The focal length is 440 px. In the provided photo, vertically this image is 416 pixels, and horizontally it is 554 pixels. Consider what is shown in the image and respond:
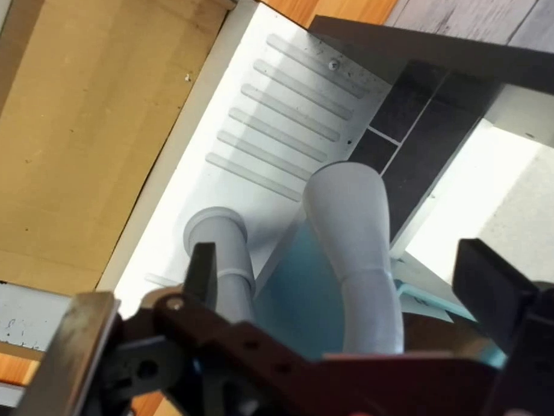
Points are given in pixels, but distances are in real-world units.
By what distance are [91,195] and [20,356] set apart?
0.480 feet

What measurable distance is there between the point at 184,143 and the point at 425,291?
0.192 metres

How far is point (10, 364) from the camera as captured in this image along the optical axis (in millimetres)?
350

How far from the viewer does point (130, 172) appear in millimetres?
405

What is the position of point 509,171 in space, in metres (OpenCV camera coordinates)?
(0.532, -0.084, 1.035)

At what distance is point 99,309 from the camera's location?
107mm

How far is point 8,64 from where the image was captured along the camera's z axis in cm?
33.8

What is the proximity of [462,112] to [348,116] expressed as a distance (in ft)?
0.305

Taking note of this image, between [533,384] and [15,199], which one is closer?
[533,384]

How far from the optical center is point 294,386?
0.078 metres

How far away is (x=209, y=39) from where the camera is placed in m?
0.379

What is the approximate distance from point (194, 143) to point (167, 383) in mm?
217

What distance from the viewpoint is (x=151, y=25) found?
0.359 metres

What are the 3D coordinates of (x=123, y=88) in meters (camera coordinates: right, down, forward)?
(-0.131, -0.102, 0.373)

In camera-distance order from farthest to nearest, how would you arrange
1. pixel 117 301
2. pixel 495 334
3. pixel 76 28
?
pixel 76 28
pixel 495 334
pixel 117 301

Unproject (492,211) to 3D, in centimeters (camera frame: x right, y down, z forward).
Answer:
(50.9, 0.8, 106.6)

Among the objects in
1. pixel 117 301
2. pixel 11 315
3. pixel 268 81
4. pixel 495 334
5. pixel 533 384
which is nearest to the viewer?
pixel 533 384

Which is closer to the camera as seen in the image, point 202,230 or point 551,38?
point 551,38

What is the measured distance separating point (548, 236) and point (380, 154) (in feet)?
3.412

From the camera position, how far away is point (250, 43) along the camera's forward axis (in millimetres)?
291

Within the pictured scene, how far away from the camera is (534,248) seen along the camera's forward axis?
1144 mm

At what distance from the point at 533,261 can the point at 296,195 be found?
1.051m

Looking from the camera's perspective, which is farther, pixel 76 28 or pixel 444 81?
pixel 76 28
